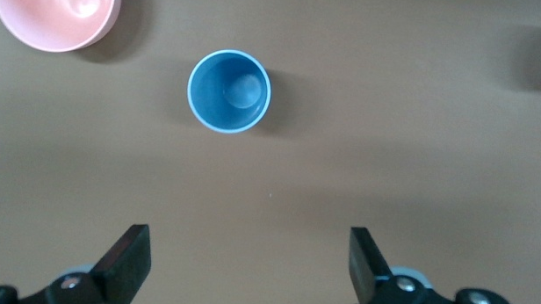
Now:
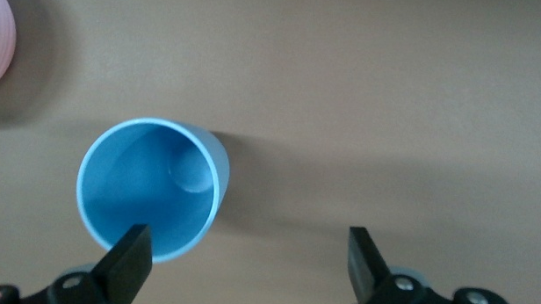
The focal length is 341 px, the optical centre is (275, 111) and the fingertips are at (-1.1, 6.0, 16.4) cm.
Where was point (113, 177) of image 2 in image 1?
[200, 92]
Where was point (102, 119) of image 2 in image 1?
[177, 58]
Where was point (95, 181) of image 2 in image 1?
[194, 91]
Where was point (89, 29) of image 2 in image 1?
out of view
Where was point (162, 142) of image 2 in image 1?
[222, 72]
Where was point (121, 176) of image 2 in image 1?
[203, 92]
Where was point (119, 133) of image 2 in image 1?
[210, 59]
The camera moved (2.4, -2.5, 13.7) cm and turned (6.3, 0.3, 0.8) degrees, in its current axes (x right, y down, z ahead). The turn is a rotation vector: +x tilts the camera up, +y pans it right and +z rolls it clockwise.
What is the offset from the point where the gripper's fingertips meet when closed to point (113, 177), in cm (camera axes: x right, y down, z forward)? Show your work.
Same point in image 1: (200, 92)
Lens distortion: small
Without the rotation = (200, 92) rotated by (-6.3, -0.3, -0.8) degrees = (198, 131)
Disparity in x = 198 - 113 = 85 px
Pixels from centre = 198 - 275 = -77 px
Depth = (focal length * move right - pixels from centre * move ahead) / disparity = (341 * 2.4 - (-77) * 13.7) / 85 = (818.4 - (-1054.9)) / 85 = 1873.3 / 85 = 22.0 cm
Right of the camera = (x - centre x) * depth / focal length = (113 - 275) * 22.0 / 341 = -10.5 cm
Down from the camera = (y - centre y) * depth / focal length = (177 - 111) * 22.0 / 341 = 4.3 cm
From the fingertips = (right, down, depth) - fingertips = (-10.5, 4.3, 22.0) - (-1.1, 6.0, 16.4) = (-9.4, -1.7, 5.6) cm
If I closed now, would that point be between the fingertips? no
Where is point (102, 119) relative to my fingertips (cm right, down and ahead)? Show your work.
Same point in image 1: (177, 58)
Lens distortion: small
Without the rotation = (177, 58) rotated by (-6.3, -0.3, -0.8) degrees = (176, 97)
Disparity in x = 176 - 102 = 74 px
Pixels from centre = 176 - 275 = -99 px
Depth = (focal length * move right - pixels from centre * move ahead) / disparity = (341 * 2.4 - (-99) * 13.7) / 74 = (818.4 - (-1356.3)) / 74 = 2174.7 / 74 = 29.4 cm
Right of the camera: about -15.0 cm
Down from the camera: about 0.8 cm
From the fingertips = (right, down, depth) - fingertips = (-15.0, 0.8, 29.4) - (-1.1, 6.0, 16.4) = (-13.9, -5.2, 13.0) cm
If I closed now, would that point be between the fingertips? no
